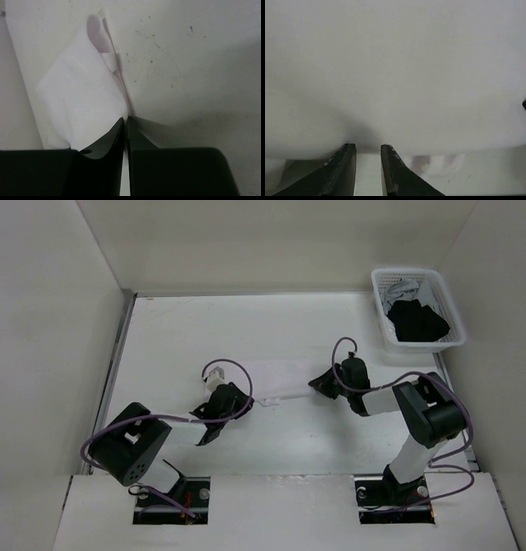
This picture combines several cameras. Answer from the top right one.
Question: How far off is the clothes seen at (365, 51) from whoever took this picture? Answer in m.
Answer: 0.149 m

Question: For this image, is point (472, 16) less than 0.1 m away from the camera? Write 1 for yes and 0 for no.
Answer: 0

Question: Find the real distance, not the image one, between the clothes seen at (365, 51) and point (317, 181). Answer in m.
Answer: 0.079 m

